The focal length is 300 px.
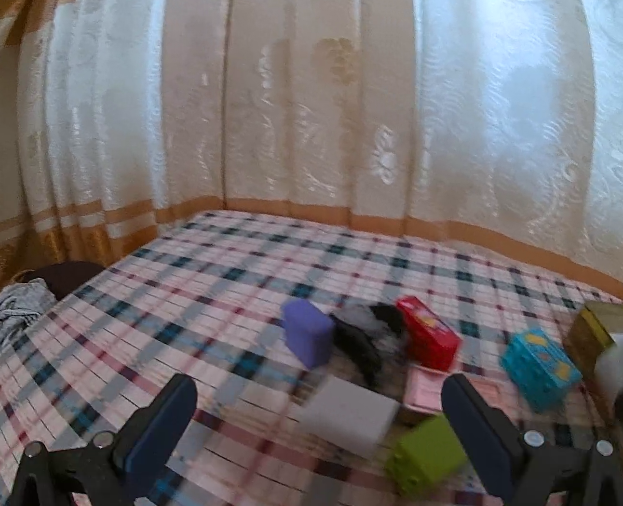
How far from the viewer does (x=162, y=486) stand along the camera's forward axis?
10.9 cm

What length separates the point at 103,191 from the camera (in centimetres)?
51.2

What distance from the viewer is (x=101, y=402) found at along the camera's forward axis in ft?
0.503

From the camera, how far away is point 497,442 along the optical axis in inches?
2.19

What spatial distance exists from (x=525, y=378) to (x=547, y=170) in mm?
301

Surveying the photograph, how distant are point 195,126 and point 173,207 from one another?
164 millimetres

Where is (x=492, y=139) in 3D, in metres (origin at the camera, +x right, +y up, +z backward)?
(0.254, 0.173, -0.343)

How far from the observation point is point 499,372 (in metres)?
0.191

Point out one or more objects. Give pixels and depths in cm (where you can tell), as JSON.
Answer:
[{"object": "open tin", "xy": [589, 332]}, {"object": "blue box", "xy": [541, 369], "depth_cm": 15.4}, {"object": "bed", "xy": [240, 272], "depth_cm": 32.8}, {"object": "red box", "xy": [428, 333], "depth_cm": 19.1}, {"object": "purple box", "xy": [308, 333], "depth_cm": 18.6}, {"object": "white box", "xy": [349, 416], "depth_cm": 14.3}]

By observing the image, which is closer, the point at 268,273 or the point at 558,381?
the point at 558,381

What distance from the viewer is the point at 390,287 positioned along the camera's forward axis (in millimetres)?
305

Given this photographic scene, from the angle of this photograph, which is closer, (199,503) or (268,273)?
(199,503)

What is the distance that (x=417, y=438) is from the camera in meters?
0.118

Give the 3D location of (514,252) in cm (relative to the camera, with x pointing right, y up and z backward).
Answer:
(30.8, 1.1, -37.5)

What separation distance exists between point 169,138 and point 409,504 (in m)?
0.568

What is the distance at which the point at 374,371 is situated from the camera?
0.173m

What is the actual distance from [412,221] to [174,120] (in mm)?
423

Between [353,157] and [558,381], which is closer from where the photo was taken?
[558,381]
